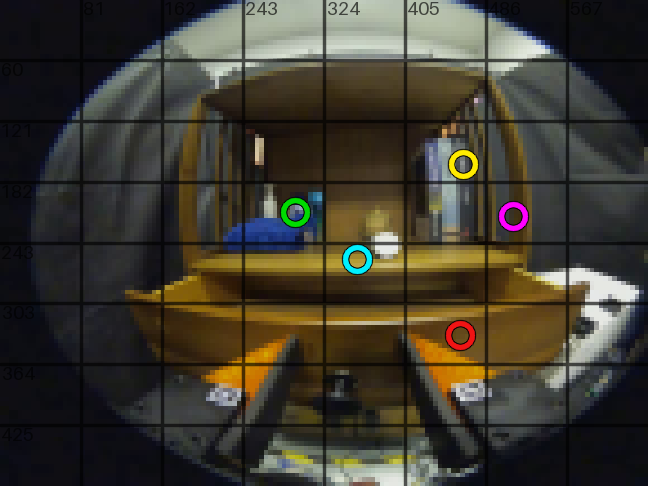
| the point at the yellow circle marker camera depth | 36 cm |
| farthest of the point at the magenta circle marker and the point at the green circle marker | The point at the green circle marker |
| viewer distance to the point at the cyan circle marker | 32 cm |
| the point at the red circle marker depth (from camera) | 13 cm |
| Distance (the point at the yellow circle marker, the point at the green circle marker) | 44 cm |
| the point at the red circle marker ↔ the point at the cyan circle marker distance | 21 cm |
